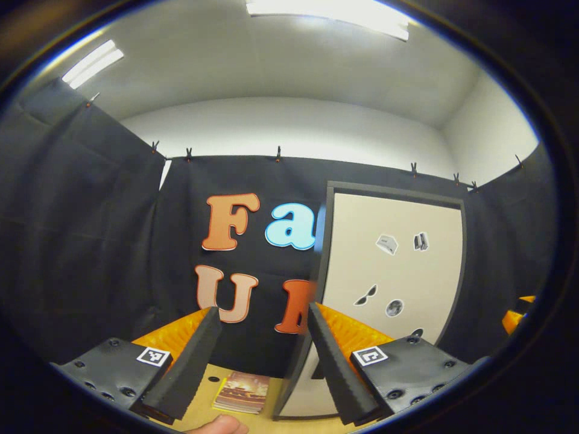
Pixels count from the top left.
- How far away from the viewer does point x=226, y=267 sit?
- Its depth is about 79.0 cm.
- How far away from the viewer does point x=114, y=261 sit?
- Its depth is about 56.3 cm.
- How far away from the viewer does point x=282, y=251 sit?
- Its depth is about 80.1 cm.
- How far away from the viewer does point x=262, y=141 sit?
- Its depth is about 137.1 cm.
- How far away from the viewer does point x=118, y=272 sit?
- Its depth is about 57.2 cm.
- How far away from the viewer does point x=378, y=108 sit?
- Its depth is about 156.4 cm.
